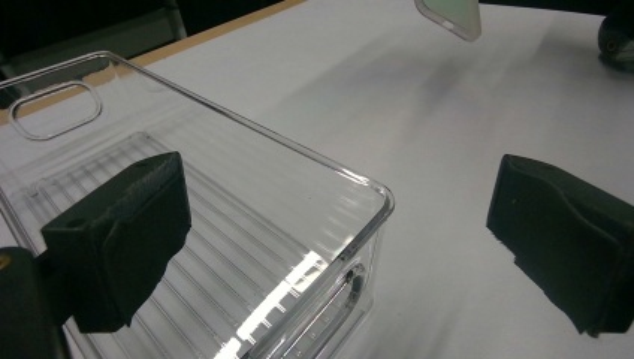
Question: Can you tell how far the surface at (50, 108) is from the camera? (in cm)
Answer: 34 centimetres.

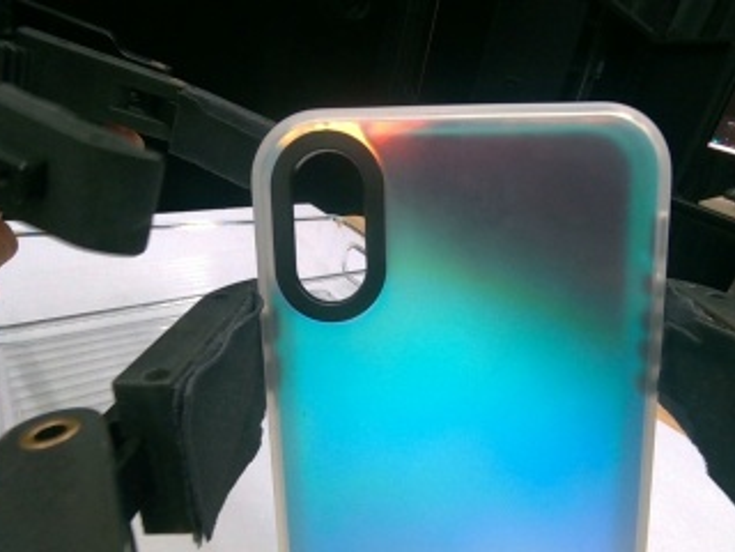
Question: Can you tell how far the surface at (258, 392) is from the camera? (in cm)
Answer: 8 centimetres.

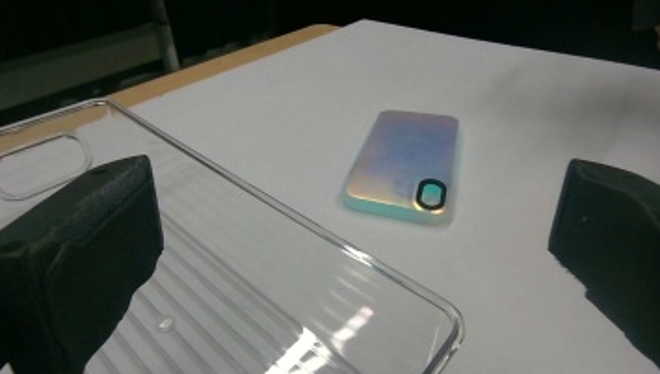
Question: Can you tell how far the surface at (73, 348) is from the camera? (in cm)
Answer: 6 centimetres.

